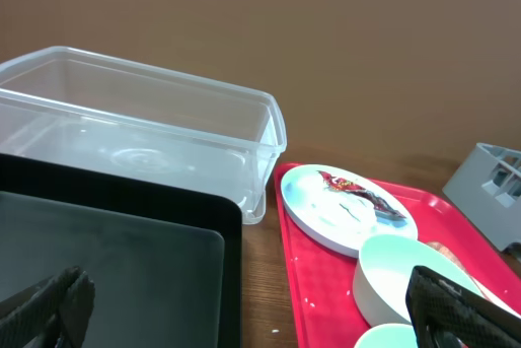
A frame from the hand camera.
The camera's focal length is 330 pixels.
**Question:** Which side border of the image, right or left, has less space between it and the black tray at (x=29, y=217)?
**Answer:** left

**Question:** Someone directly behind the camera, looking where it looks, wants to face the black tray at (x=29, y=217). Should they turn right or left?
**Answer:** left

